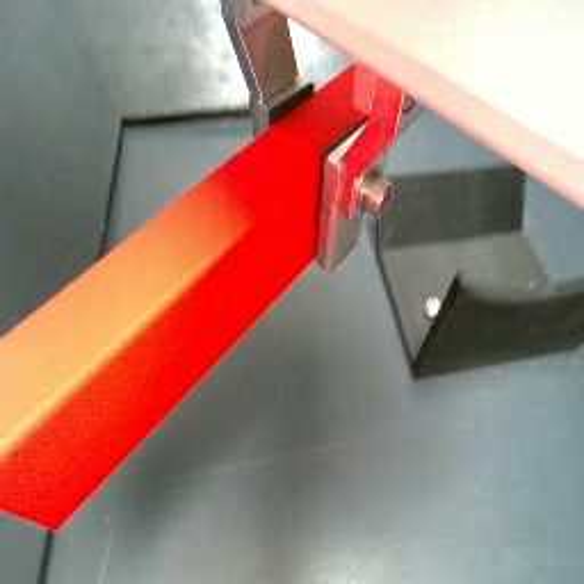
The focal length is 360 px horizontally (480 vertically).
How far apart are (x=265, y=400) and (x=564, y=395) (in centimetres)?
18.9

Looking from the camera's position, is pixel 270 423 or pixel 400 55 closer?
pixel 400 55

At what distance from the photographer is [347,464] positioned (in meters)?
0.202

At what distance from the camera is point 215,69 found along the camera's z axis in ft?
1.099

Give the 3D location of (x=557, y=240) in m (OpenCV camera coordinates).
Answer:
(0.220, -0.032, 0.285)

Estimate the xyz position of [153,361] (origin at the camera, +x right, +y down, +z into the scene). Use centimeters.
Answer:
(-4.2, 1.6, 11.5)

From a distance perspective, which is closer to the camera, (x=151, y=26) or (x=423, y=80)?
(x=423, y=80)

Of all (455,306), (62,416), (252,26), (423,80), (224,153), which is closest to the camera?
(423,80)

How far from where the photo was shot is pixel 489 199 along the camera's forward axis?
0.887 feet

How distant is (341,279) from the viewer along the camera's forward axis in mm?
262

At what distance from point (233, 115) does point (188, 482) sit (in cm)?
25.8

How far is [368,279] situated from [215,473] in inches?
5.71

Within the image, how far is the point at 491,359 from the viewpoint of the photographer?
22.8cm

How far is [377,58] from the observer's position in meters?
0.068

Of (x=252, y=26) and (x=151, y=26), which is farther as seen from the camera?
(x=151, y=26)

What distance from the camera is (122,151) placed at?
1.054 ft

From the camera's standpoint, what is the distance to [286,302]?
25.2 cm

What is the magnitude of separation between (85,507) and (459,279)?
21.1cm

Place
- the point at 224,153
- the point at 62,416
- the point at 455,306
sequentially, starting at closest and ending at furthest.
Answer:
the point at 62,416 < the point at 455,306 < the point at 224,153

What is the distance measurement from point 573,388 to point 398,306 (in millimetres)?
116

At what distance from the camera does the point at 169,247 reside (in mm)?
117

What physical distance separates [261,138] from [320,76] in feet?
0.782

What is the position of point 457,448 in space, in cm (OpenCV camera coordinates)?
(10.1, 6.8, 20.8)
